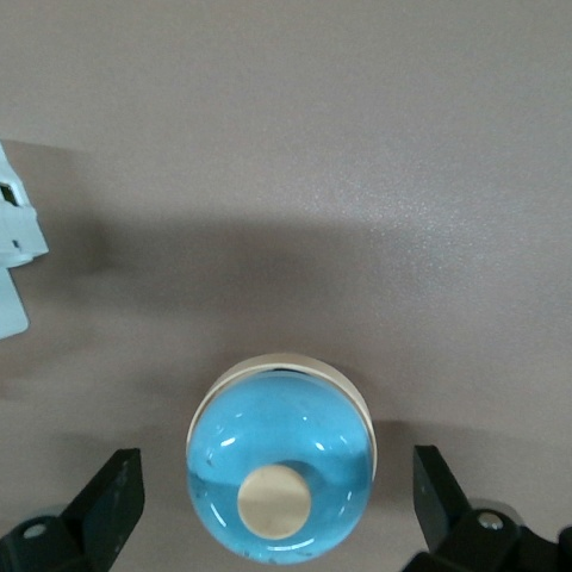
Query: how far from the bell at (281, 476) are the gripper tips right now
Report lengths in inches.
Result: 1.6
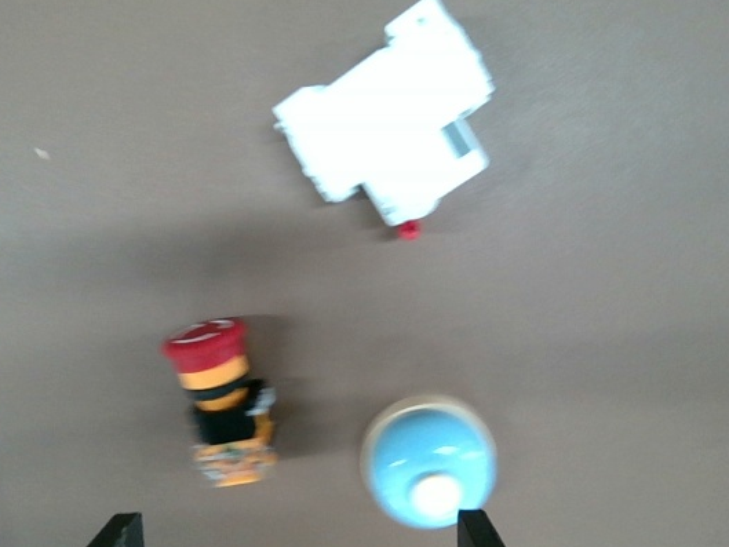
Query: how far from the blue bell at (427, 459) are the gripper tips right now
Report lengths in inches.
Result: 3.8
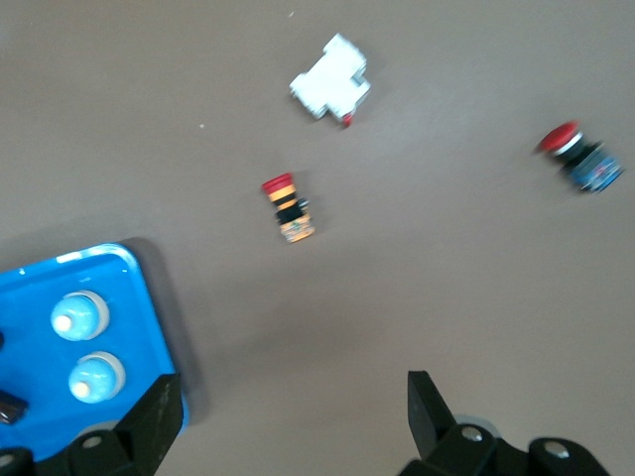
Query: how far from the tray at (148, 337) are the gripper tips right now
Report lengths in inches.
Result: 16.3
